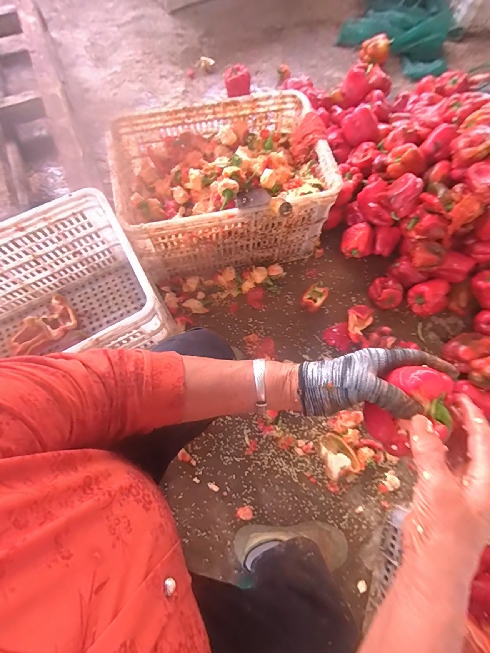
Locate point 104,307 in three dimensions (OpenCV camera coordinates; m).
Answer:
(-0.416, -0.055, 0.911)

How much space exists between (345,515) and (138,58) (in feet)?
5.971

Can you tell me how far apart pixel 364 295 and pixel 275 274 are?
0.928ft

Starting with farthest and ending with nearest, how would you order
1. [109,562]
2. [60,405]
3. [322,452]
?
[322,452] → [60,405] → [109,562]

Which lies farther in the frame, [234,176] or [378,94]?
[378,94]

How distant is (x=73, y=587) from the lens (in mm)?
182

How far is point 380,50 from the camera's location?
1253 mm

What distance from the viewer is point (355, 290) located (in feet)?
3.127

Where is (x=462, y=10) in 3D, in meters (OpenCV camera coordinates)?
(0.948, -1.376, 1.338)

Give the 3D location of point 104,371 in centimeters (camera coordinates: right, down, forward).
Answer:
(-13.7, 4.4, 30.0)

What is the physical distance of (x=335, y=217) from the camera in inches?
38.66

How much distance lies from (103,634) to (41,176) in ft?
4.172

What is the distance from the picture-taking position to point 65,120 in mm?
972

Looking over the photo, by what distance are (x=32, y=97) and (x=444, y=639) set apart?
1549 mm

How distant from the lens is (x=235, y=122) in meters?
0.859

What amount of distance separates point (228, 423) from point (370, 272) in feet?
2.086

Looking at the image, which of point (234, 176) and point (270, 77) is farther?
point (270, 77)

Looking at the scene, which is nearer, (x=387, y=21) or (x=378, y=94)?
(x=378, y=94)

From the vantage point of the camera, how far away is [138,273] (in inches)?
23.96

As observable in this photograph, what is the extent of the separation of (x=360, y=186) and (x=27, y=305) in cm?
106.3

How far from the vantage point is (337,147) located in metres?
1.039

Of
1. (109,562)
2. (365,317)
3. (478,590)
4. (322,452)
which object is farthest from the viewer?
(365,317)

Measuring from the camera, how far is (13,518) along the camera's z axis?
0.179 m
